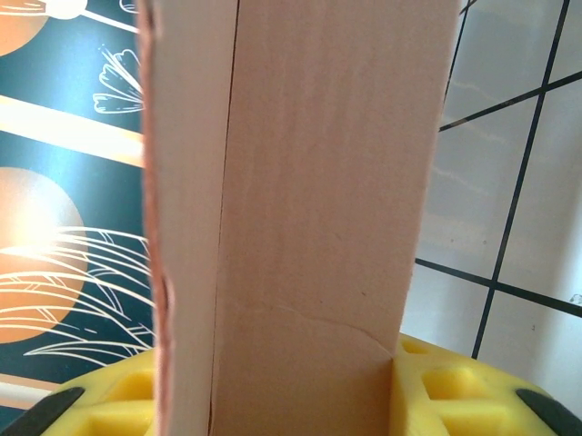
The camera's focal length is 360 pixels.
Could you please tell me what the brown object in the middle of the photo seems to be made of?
It seems to be made of cardboard.
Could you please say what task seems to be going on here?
The gripper seems to be holding or handling a piece of cardboard, possibly part of a box.
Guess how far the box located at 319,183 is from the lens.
Depth: 65 mm.
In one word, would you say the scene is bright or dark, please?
Bright
